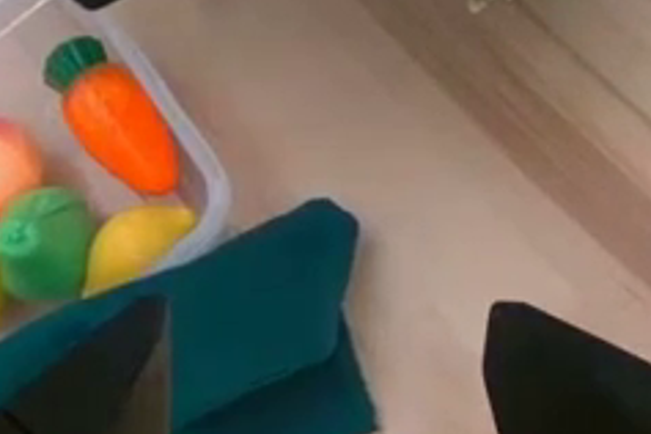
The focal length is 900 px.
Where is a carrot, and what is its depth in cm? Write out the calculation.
Pixel: (122, 122)
Endpoints: (62, 41), (163, 192)
Size in pixels = sqrt((163 - 62)^2 + (192 - 41)^2) = 182 px
Physical size: about 8.6 cm
Distance from the camera = focal length * physical size / size in pixels = 900 * 8.6 / 182 = 42.5 cm
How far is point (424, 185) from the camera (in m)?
0.384
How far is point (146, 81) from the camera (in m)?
0.369
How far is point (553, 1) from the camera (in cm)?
39.2
